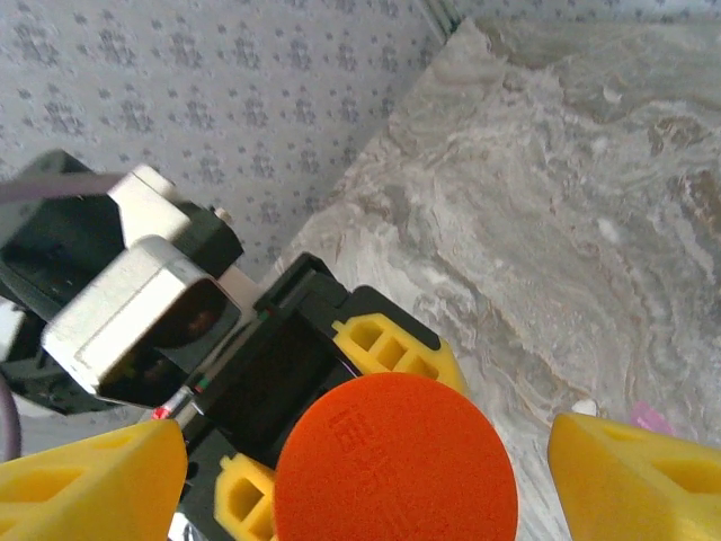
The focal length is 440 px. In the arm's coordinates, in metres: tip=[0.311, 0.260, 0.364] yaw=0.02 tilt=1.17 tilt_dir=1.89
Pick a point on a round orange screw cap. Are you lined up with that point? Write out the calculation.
Round orange screw cap: pixel (394, 458)
Spot straight below the gripper: (367, 437)
Error right in the image ≈ 0.008 m
Error up in the image ≈ -0.005 m
Image right, in the arm's axes = (cos(yaw), sin(yaw)) = (cos(0.02), sin(0.02)) = (1.000, 0.020)
Image up, in the arm's axes = (-sin(yaw), cos(yaw)) = (-0.020, 1.000)
Move = error right × image right + error up × image up = 0.008 × (1.000, 0.020) + (-0.005) × (-0.020, 1.000) = (0.008, -0.005) m
Goal = tip + move = (0.311, 0.260) + (0.008, -0.005) = (0.319, 0.255) m
Distance to move = √(0.008² + (-0.005)²) = 0.009 m
Lined up (within 0.02 m)? 0.009 < 0.02, so yes
